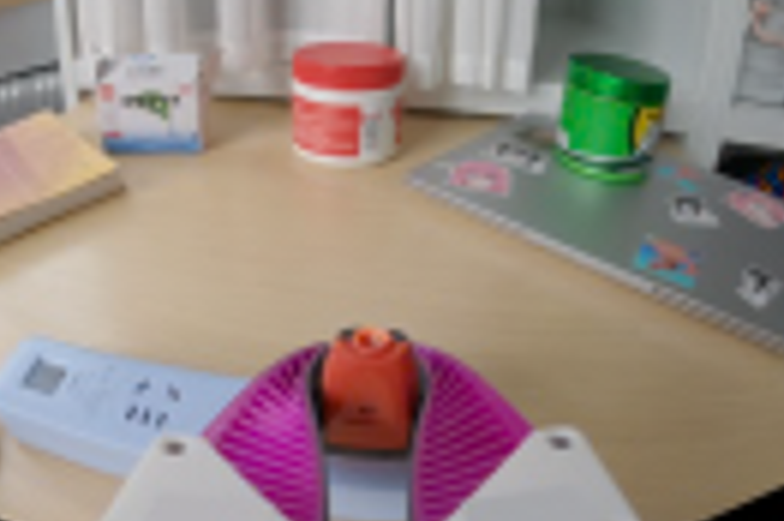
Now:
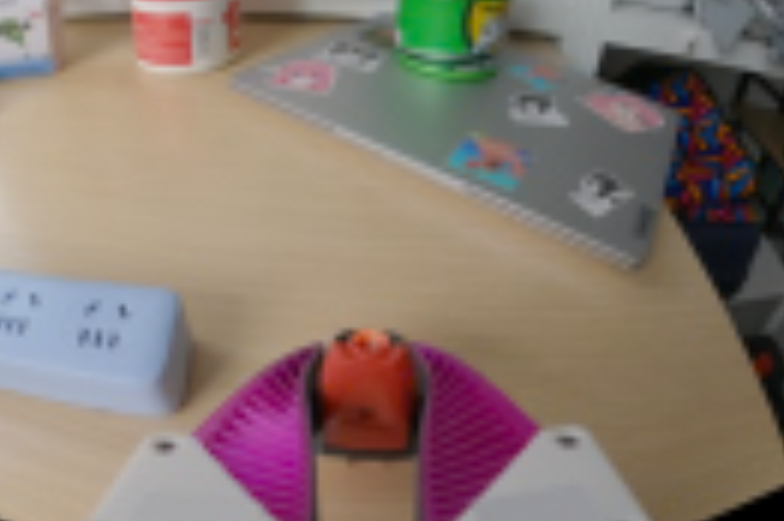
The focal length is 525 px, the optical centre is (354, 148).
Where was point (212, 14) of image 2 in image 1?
[381, 109]
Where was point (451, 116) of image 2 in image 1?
[624, 219]
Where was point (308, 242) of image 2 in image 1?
[521, 344]
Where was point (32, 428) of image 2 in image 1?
out of view
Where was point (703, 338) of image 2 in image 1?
out of view
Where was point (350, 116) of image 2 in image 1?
[534, 219]
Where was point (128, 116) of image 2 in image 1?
[299, 207]
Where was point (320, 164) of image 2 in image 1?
[512, 266]
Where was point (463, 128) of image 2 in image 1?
[637, 230]
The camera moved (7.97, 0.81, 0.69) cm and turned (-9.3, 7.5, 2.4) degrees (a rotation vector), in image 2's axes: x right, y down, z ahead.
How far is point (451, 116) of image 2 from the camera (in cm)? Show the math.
Match in image 1: (624, 219)
Lens distortion: too large to triangulate
Depth by eye ≈ 35.2 cm
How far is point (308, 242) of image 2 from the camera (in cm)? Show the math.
Match in image 1: (521, 344)
Lens distortion: too large to triangulate
Depth by eye ≈ 26.6 cm
